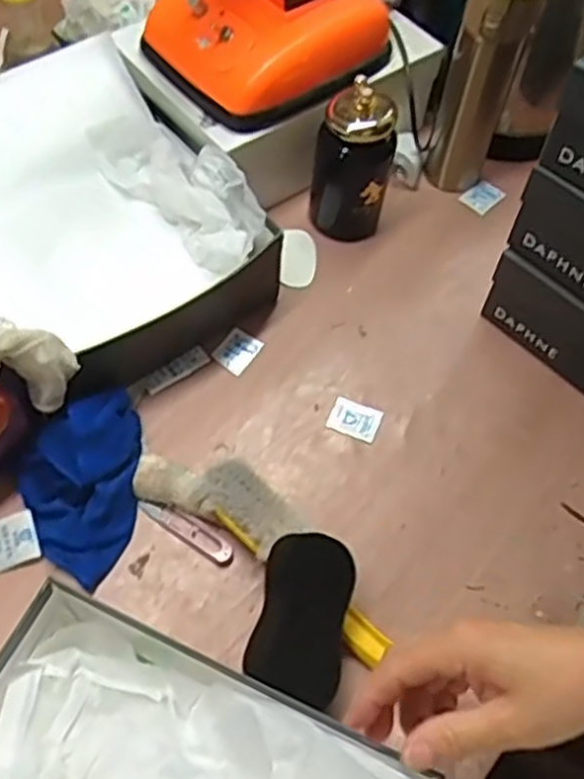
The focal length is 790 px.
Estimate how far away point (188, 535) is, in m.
0.671
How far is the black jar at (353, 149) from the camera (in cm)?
79.7
